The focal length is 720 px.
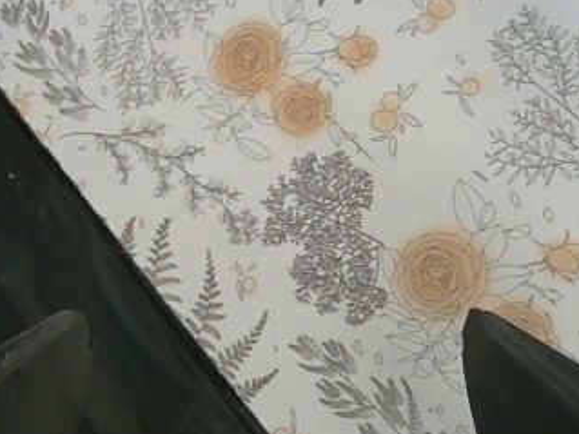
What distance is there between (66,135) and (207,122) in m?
0.085

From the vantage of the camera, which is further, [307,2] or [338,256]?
[307,2]

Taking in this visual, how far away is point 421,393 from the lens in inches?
12.38

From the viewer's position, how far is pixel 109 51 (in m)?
0.396

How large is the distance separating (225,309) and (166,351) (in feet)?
0.124

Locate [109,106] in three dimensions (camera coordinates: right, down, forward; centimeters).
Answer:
(-9.8, -6.0, 39.0)

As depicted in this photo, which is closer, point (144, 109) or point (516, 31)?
point (516, 31)

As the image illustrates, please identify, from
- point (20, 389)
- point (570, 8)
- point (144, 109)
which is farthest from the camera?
point (144, 109)

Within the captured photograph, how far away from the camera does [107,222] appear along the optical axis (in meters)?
0.376

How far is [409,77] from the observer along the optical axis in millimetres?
343

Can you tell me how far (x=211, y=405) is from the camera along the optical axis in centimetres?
34.2

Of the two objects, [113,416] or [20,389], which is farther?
[113,416]

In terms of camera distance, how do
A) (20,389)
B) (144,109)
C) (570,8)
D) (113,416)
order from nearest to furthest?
(20,389)
(570,8)
(113,416)
(144,109)

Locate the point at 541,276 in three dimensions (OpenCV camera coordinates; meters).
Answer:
(0.109, 0.026, 0.309)

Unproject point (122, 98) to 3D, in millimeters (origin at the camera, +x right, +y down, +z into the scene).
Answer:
(-91, -64, 388)

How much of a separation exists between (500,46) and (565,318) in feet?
0.419

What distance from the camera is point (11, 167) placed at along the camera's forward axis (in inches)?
15.91

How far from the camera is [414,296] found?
0.323 m

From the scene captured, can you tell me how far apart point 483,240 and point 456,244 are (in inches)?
0.47

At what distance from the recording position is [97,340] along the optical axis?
36.6cm

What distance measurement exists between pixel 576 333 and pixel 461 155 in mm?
93

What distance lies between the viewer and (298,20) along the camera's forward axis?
14.41 inches

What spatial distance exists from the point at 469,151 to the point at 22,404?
0.846ft
